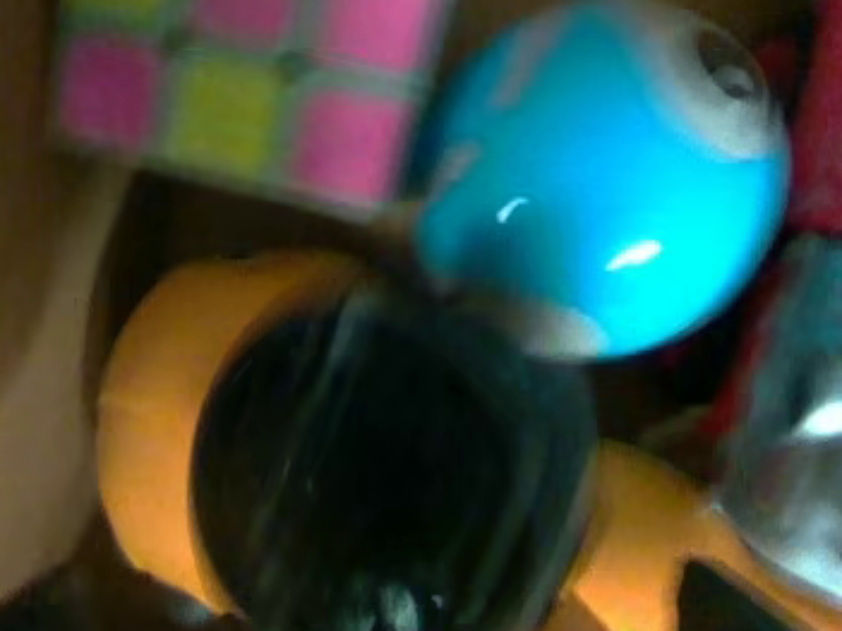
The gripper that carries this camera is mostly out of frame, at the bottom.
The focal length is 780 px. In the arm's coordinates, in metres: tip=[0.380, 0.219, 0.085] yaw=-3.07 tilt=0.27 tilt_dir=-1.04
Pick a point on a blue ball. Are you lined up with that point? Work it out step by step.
Blue ball: pixel (603, 147)
Spot straight below the gripper: (375, 537)
Gap right in the image ~ 0.031 m
Gap up in the image ~ 0.056 m
Image right, in the arm's axes = (cos(yaw), sin(yaw)) = (cos(-3.07), sin(-3.07)) = (-0.997, -0.072)
Image up, in the arm's axes = (-sin(yaw), cos(yaw)) = (0.072, -0.997)
Move = gap right * image right + gap up * image up = 0.031 * (-0.997, -0.072) + 0.056 * (0.072, -0.997) = (-0.027, -0.058) m
Goal = tip + move = (0.380, 0.219) + (-0.027, -0.058) = (0.353, 0.161) m
Distance to move = sqrt((-0.027)**2 + (-0.058)**2) = 0.064 m
Lined up (within 0.02 m)? 0.064 >= 0.02, so no
